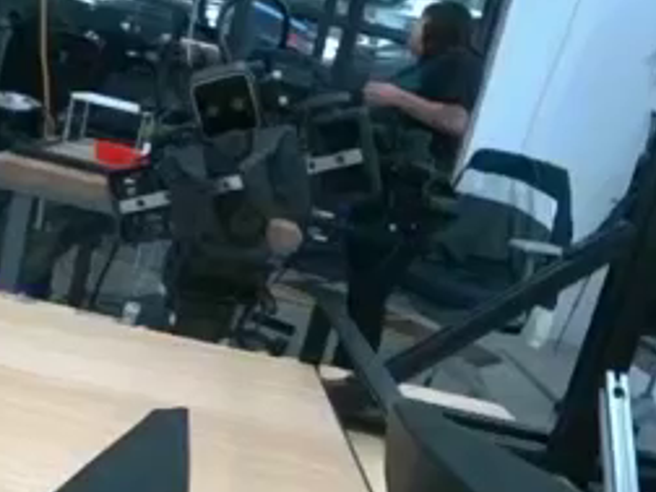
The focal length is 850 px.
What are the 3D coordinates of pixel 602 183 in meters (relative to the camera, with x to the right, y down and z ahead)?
(1.193, -0.267, 3.929)

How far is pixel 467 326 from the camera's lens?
757 millimetres

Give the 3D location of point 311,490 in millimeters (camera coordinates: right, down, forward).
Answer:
(-6, 78, 264)

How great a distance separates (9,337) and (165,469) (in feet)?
0.892

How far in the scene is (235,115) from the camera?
614 mm

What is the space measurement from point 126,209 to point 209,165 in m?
0.073

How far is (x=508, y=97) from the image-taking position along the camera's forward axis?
3901mm

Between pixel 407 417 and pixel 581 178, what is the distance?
398.4 centimetres

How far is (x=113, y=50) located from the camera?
3.713 m

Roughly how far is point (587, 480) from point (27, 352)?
1.981ft

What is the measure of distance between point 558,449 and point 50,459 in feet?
2.096

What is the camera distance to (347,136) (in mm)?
605

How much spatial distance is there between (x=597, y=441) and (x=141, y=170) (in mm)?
472

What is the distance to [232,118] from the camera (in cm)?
61.4

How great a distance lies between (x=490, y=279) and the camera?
3399 millimetres

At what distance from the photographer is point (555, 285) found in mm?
764

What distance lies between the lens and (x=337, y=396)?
0.369 metres

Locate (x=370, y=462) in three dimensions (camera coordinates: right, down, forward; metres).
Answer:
(0.015, 0.078, 0.305)
